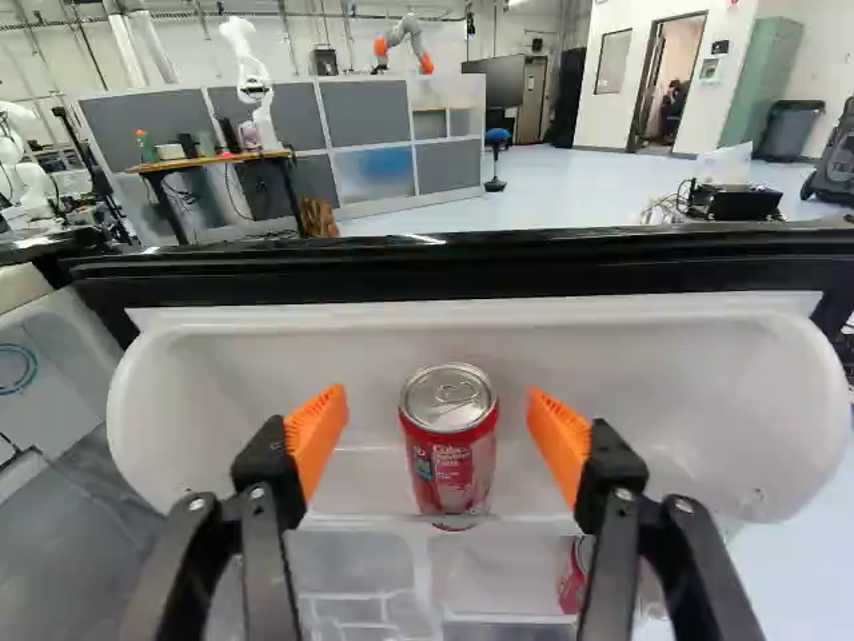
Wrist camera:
What width must the gripper clear to close on the upright red can? Report lengths in centimetres. Just the number.
4.9
Determine the length of the upright red can. Report lengths in centimetres. Just the number.
9.3
Estimate the real-world distance between the upright red can and the white door shelf. Report lengths in centimetres. Just the number.
11.7
